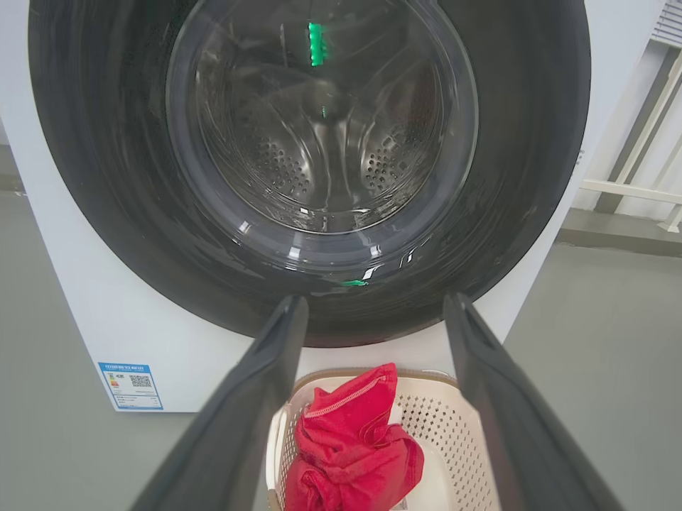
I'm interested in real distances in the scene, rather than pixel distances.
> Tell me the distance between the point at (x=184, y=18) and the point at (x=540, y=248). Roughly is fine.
About 46 centimetres
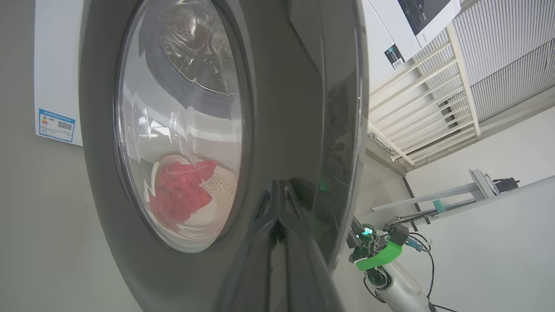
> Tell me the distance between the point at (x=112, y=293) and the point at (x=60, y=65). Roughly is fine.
About 52 centimetres
